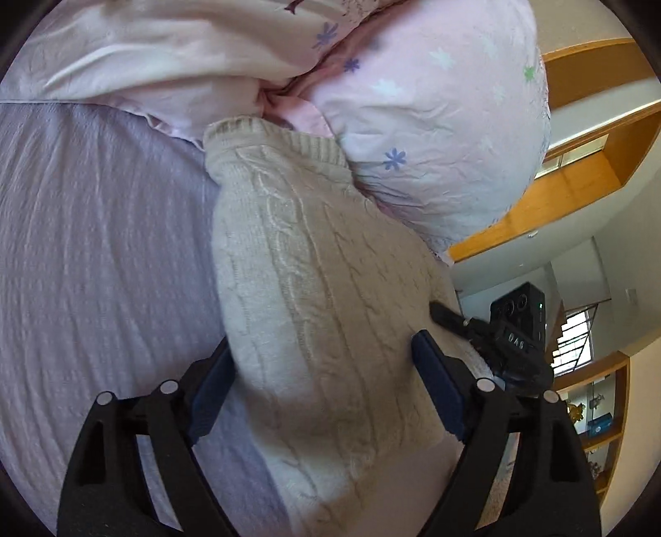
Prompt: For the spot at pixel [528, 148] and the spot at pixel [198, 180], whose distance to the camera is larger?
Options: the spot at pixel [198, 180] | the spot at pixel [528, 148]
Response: the spot at pixel [528, 148]

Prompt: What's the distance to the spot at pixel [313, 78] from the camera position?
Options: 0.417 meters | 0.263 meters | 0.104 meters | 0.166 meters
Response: 0.166 meters

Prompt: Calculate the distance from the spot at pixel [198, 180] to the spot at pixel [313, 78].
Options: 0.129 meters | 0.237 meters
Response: 0.129 meters

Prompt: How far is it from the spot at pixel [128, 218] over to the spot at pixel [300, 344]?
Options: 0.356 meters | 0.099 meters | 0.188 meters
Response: 0.099 meters

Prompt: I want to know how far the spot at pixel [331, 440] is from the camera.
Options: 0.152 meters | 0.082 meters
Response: 0.082 meters

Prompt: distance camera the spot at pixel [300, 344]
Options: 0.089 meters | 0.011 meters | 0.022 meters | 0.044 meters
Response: 0.089 meters

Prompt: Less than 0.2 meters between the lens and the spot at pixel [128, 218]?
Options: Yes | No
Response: Yes

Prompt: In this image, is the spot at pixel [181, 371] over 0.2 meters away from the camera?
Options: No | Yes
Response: No

